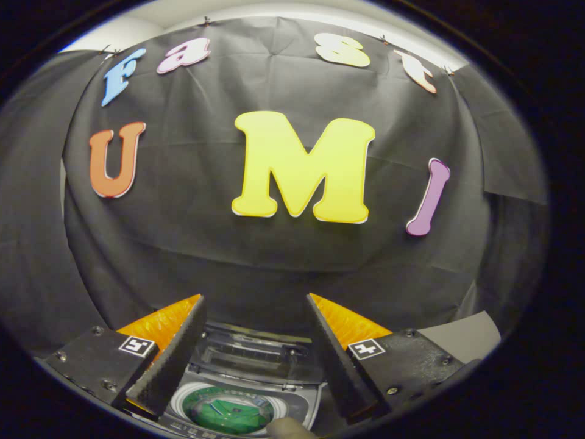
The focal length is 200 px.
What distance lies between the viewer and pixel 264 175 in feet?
1.540

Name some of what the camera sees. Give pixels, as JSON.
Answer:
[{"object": "small top-loading washing machine", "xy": [304, 399]}, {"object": "green garment", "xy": [230, 411]}, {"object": "clear lid", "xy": [245, 354]}]

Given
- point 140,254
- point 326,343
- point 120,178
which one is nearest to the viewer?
point 326,343

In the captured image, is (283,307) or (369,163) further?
(283,307)

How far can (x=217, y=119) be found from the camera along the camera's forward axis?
1.378 feet

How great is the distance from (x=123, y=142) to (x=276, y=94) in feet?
1.647

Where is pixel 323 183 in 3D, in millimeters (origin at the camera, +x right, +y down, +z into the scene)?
(79, -102, 483)

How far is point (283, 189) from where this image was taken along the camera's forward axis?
48.1 centimetres

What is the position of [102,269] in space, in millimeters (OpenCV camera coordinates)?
(-790, 248, 505)

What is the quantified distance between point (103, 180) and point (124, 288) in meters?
0.516

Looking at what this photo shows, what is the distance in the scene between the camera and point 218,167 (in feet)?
1.504

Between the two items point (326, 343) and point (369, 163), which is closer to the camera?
point (326, 343)

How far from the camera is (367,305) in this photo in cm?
59.1

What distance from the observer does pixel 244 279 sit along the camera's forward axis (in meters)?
0.549

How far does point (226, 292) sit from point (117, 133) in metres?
0.724

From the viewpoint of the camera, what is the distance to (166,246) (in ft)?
1.676

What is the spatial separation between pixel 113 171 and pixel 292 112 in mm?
601

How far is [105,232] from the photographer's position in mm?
469
